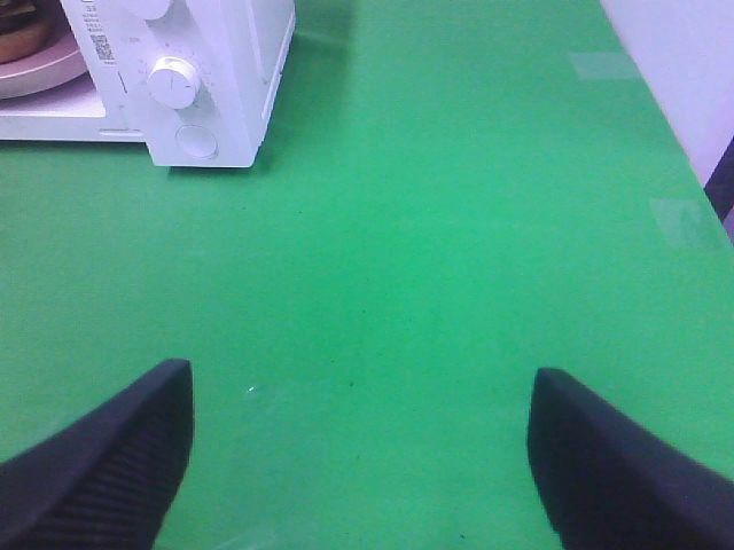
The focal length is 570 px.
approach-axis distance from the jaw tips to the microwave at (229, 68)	14.5 inches.
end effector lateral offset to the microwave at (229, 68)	Left: 3.9 inches.
